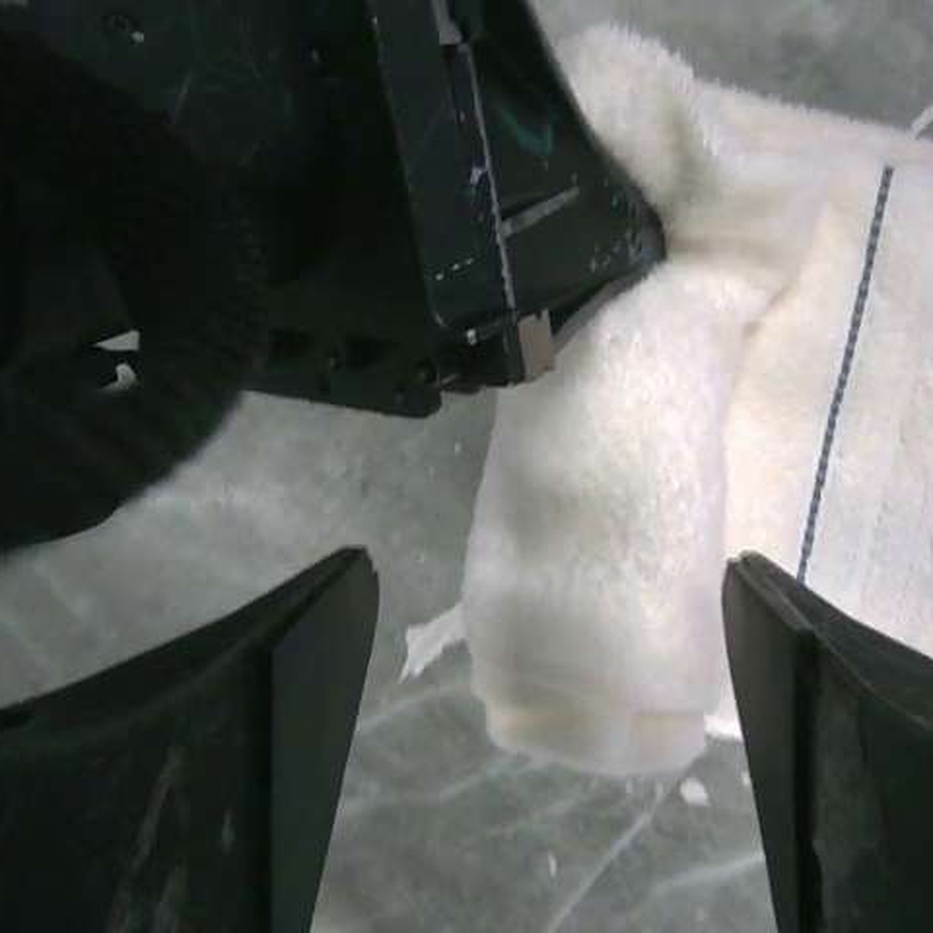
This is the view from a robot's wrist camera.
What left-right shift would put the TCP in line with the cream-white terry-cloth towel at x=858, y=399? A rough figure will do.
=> right by 75 millimeters
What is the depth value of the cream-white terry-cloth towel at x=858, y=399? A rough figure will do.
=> 209 millimeters
